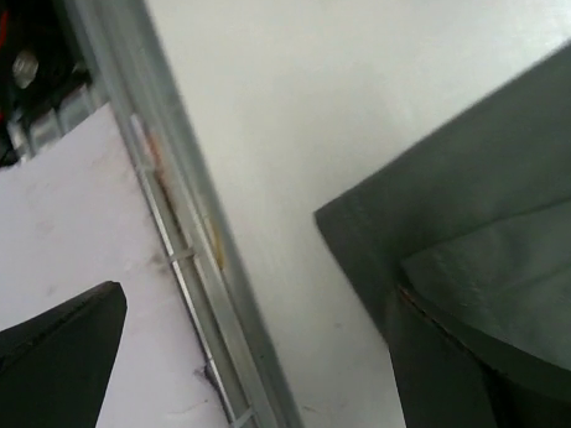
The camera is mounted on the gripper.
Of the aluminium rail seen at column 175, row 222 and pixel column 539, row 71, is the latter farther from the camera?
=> No
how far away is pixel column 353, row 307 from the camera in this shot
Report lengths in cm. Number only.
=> 22.3
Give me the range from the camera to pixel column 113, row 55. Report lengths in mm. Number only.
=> 276
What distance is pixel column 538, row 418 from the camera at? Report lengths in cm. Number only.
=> 6.4
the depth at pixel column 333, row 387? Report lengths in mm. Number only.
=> 229
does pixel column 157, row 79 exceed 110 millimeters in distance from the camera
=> Yes
